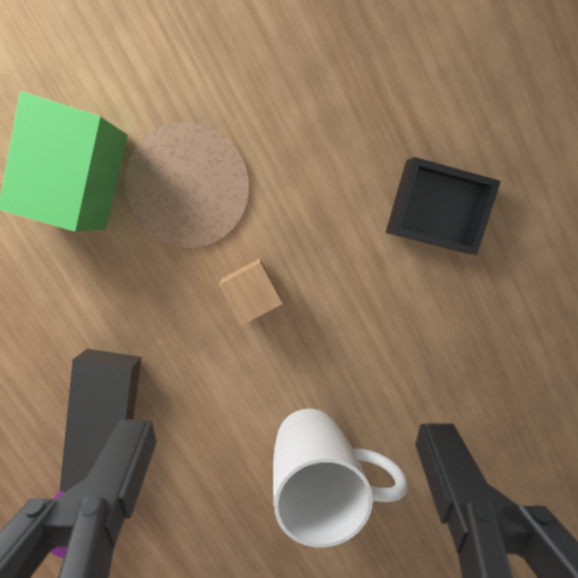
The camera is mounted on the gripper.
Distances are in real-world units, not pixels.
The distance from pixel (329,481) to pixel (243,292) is 20 centimetres.
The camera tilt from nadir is 11 degrees.
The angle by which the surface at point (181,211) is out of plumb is 90 degrees.
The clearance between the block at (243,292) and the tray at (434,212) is 11 centimetres.
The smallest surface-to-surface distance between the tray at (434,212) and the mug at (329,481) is 18 centimetres.
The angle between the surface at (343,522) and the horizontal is 90 degrees.
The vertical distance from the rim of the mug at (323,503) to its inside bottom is 9 centimetres.
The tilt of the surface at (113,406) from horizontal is 0 degrees.
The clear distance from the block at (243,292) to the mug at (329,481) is 10 centimetres.
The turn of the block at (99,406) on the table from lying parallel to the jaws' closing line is 80 degrees.
